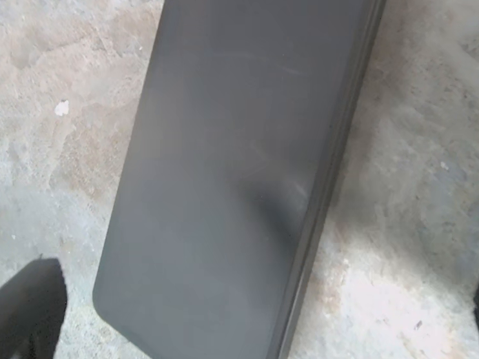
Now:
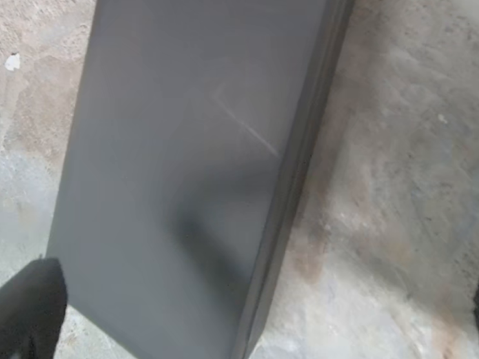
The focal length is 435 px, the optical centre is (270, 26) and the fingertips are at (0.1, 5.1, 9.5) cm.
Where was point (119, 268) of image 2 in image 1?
[163, 294]
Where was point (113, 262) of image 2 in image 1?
[158, 289]
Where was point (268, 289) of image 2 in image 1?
[294, 316]
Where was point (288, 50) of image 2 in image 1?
[314, 105]
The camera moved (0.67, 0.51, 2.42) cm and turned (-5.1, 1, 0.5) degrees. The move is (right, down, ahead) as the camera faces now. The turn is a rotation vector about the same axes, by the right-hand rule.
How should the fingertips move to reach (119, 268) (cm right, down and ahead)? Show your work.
Match in image 1: (163, 294)
Lens distortion: small
Without the rotation = (163, 294) rotated by (5.1, -1, -0.5) degrees = (162, 245)
Shift in x = 162 - 119 = 43 px
Pixels from centre = 162 - 270 = -108 px
Depth = (focal length * move right - pixels from centre * move ahead) / shift = (435 * 0.67 - (-108) * 2.42) / 43 = (291.45 - (-261.36)) / 43 = 552.81 / 43 = 12.9 cm
Right of the camera ≈ -4.4 cm
Down from the camera ≈ 6.7 cm
From the fingertips = (right, down, depth) - fingertips = (-4.4, 6.7, 12.9) - (0.1, 5.1, 9.5) = (-4.5, 1.6, 3.4) cm
Between the fingers? no
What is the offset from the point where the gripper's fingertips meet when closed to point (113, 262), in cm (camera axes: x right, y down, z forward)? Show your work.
Match in image 1: (158, 289)
Lens distortion: small
Without the rotation = (158, 289) rotated by (5.1, -1, -0.5) degrees = (157, 241)
Shift in x = 157 - 113 = 44 px
Pixels from centre = 157 - 270 = -113 px
Depth = (focal length * move right - pixels from centre * move ahead) / shift = (435 * 0.67 - (-113) * 2.42) / 44 = (291.45 - (-273.46)) / 44 = 564.91 / 44 = 12.8 cm
Right of the camera ≈ -4.6 cm
Down from the camera ≈ 6.5 cm
From the fingertips = (right, down, depth) - fingertips = (-4.6, 6.5, 12.8) - (0.1, 5.1, 9.5) = (-4.7, 1.4, 3.3) cm
Between the fingers? no
